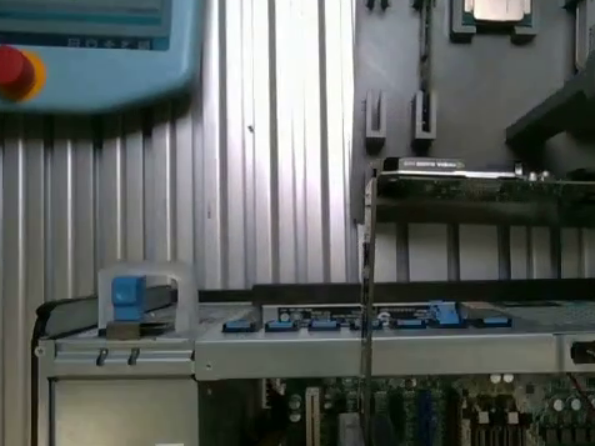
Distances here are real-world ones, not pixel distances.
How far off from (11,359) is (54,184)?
5.56 inches

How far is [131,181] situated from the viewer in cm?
39.9

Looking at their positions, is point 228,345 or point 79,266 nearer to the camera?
point 228,345

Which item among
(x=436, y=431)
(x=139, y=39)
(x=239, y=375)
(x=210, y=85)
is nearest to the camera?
(x=239, y=375)

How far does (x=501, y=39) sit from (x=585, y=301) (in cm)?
20.9

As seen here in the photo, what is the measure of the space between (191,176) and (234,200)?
3.9cm

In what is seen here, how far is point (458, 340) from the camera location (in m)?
0.205

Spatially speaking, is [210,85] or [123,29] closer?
[123,29]

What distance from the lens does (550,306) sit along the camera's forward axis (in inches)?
12.14

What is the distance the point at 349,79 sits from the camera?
0.394m

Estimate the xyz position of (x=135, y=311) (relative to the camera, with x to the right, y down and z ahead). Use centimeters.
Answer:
(-7.4, 4.1, 22.7)

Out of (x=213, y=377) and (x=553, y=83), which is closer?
(x=213, y=377)

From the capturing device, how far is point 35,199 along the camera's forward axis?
0.403 metres

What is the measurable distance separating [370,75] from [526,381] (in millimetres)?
259

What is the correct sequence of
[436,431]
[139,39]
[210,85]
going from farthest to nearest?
[210,85]
[139,39]
[436,431]

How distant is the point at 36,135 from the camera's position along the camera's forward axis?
40.9 cm

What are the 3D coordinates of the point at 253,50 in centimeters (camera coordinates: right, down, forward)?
(-3.5, -13.8, 40.2)

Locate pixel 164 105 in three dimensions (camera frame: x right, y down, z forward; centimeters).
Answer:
(-10.6, -9.4, 40.3)

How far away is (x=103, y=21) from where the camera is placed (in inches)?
14.79

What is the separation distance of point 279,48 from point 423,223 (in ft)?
0.592

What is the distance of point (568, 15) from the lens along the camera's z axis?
1.231 feet

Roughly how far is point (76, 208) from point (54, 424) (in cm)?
21.8

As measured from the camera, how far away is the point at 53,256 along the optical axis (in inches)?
15.63
